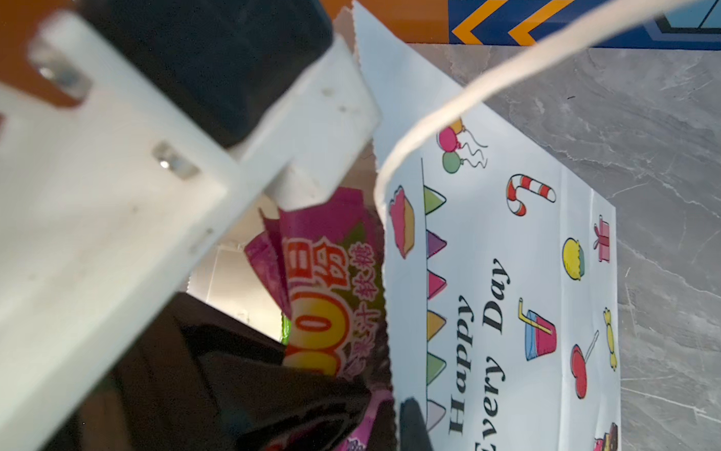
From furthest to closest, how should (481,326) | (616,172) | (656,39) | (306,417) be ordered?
(656,39) → (616,172) → (481,326) → (306,417)

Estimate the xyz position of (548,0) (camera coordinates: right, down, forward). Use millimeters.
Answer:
(248, -277, 423)

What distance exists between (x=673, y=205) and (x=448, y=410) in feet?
1.319

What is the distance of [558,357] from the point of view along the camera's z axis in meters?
0.177

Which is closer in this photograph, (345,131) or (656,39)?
(345,131)

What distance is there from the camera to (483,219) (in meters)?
0.148

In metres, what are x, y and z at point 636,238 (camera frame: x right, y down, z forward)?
(0.304, 0.014, 0.346)

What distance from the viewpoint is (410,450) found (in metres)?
0.074

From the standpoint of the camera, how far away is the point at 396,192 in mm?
107

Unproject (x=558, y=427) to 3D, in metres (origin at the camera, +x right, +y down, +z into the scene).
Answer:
(0.104, 0.098, 0.170)

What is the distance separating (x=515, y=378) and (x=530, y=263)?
54 millimetres

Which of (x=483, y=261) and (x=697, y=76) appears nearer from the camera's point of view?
(x=483, y=261)

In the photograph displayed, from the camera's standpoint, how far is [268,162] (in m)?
0.063

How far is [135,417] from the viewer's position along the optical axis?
0.225ft

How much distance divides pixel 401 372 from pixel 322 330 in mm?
39

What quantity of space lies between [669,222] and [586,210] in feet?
0.729

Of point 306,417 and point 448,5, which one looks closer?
point 306,417

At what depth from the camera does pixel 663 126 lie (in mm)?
378

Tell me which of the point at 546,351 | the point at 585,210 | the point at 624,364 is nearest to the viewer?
the point at 546,351

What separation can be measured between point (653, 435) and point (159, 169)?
1.386 ft

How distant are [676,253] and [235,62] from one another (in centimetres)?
45.1

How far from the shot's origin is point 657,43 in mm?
420

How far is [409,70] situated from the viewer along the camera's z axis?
0.119m
